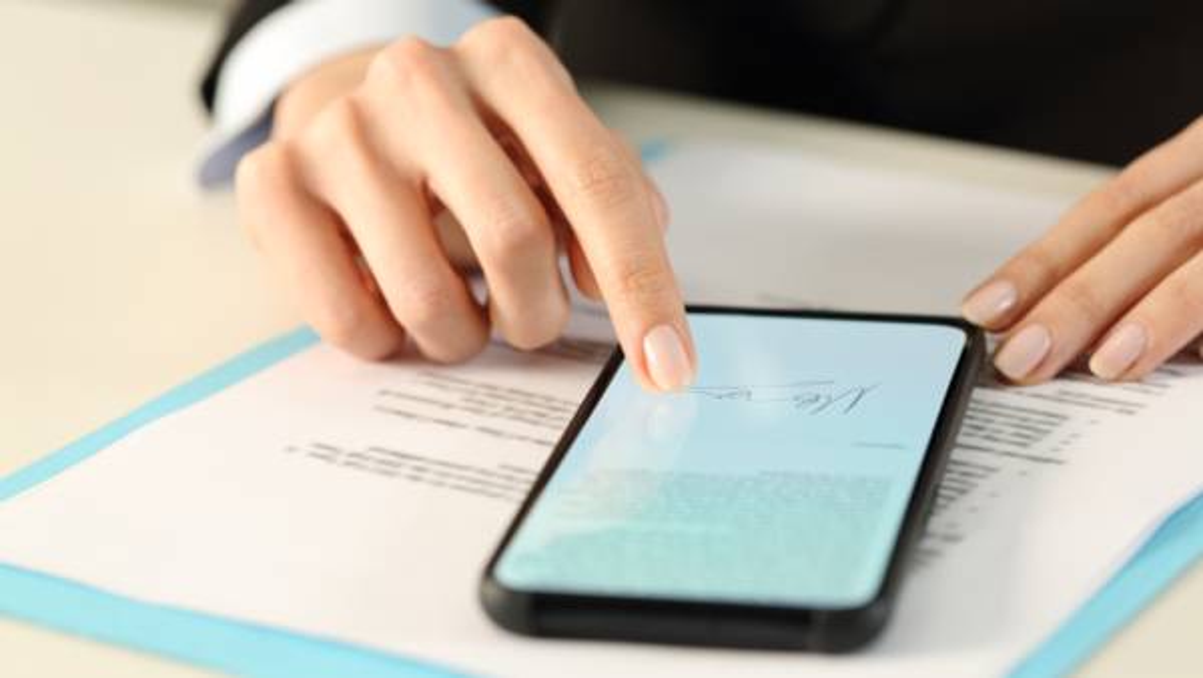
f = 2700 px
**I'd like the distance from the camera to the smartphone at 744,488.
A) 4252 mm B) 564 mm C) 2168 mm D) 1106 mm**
B)

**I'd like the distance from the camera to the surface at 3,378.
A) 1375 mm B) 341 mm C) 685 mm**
C)

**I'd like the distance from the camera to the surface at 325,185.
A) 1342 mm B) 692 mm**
B)

